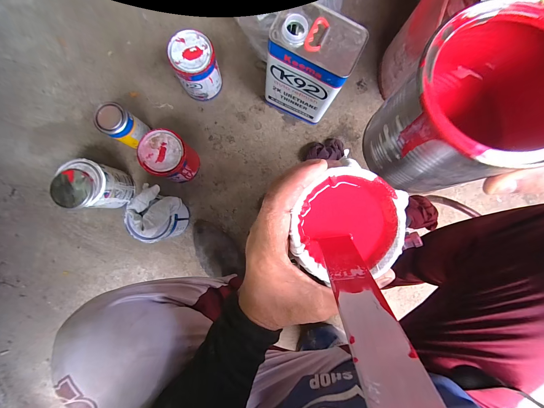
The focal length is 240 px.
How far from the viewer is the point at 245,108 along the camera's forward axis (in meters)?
0.682

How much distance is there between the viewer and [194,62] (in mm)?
549

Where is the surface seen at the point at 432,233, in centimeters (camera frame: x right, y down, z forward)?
(28.7, 5.3, 43.4)

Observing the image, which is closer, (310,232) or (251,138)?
(310,232)

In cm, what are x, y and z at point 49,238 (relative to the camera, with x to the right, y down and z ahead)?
(-59.2, 9.2, 64.6)

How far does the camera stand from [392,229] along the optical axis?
0.577 feet

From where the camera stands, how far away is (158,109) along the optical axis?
675 mm

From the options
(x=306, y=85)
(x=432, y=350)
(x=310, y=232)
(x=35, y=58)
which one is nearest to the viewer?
(x=310, y=232)

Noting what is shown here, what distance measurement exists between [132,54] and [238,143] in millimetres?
389

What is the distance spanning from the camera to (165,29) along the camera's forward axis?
0.691 m

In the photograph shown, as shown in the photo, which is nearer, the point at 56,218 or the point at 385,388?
the point at 385,388

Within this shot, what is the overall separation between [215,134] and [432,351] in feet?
2.110

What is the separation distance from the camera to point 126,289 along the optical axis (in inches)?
10.70

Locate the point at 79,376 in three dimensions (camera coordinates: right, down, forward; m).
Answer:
(-0.167, 0.148, 0.209)

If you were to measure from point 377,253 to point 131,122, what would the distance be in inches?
23.20

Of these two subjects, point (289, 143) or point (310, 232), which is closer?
point (310, 232)

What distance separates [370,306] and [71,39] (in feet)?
3.207

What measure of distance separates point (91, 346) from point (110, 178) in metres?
0.437

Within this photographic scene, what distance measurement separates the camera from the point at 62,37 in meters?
0.680

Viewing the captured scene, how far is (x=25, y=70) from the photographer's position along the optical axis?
2.167ft

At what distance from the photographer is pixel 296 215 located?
0.547 feet

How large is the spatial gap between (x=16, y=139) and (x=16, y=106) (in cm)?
9.3

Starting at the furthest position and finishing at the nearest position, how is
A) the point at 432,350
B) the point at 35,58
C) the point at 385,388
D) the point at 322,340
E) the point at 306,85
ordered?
1. the point at 35,58
2. the point at 322,340
3. the point at 306,85
4. the point at 432,350
5. the point at 385,388
